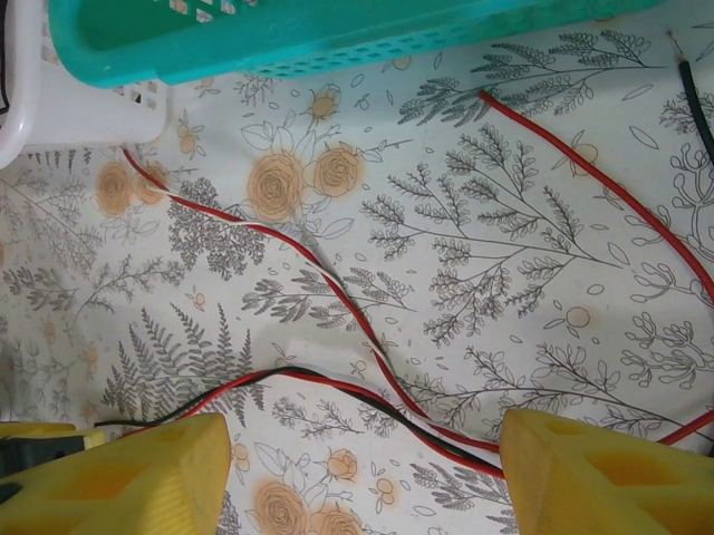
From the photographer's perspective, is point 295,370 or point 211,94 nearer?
point 295,370

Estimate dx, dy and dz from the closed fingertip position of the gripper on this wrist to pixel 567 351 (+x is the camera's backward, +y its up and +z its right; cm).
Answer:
(-9.5, -0.1, 8.9)

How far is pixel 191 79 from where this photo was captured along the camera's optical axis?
0.146 metres

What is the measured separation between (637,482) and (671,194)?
14.2cm

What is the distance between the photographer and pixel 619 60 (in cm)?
17.7

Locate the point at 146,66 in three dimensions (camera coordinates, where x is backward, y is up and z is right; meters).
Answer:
(-0.149, 0.069, -0.074)

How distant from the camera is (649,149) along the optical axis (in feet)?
0.568

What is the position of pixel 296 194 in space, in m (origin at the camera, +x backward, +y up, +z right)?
(-0.249, 0.041, -0.036)

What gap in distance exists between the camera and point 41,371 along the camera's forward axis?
14.43 inches

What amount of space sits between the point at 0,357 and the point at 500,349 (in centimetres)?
44.2

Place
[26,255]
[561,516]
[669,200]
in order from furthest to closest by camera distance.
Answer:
1. [26,255]
2. [669,200]
3. [561,516]

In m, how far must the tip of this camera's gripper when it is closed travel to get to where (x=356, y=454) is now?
0.156

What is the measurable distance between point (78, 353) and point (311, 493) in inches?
8.90

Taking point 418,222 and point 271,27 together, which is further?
point 418,222

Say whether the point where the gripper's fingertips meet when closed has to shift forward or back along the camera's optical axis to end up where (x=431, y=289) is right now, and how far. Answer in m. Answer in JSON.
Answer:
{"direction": "forward", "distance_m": 0.122}

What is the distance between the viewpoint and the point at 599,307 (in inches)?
7.19

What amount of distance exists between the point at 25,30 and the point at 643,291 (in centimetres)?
27.6

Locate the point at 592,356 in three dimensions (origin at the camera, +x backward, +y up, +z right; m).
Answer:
(-0.184, -0.038, 0.099)

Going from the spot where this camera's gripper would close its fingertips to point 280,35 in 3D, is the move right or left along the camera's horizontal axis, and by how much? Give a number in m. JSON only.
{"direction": "left", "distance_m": 0.024}

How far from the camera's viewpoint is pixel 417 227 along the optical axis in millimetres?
217

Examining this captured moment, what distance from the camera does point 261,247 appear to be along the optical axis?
26.0 centimetres

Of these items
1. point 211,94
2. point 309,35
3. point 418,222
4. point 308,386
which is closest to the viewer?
point 309,35

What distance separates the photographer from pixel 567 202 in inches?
7.37

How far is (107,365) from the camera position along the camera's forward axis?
32.7 centimetres

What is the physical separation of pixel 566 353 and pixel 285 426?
0.160 metres

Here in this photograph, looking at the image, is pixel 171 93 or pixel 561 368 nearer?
pixel 561 368

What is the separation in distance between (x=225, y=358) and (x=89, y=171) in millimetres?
188
